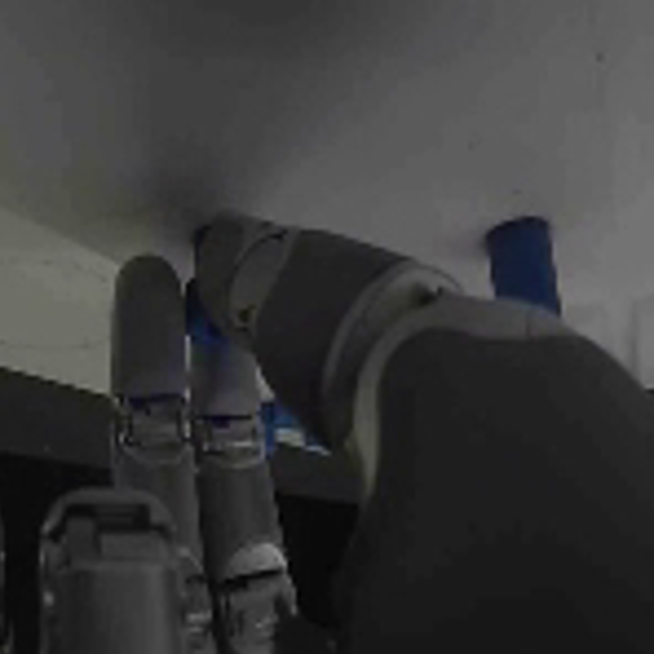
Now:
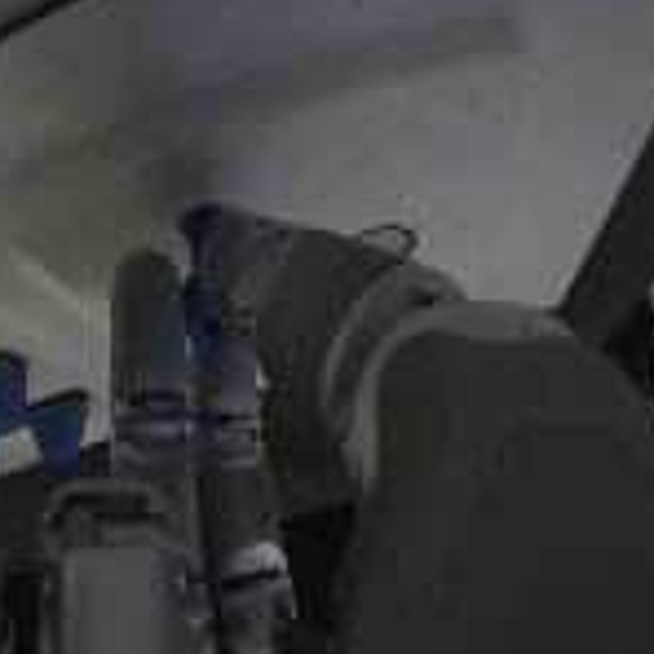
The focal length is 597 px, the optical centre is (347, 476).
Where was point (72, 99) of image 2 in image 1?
out of view
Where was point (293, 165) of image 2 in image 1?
out of view
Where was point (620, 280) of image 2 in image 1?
out of view
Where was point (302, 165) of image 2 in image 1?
out of view
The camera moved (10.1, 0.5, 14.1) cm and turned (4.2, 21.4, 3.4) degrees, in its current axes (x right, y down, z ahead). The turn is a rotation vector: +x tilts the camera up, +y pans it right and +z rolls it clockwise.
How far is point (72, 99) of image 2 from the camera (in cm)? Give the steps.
Same point in image 1: out of view, so can't triangulate
Depth by eye ≈ 9.5 cm
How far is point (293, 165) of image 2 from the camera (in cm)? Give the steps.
Same point in image 1: out of view, so can't triangulate
Depth by eye ≈ 12.1 cm
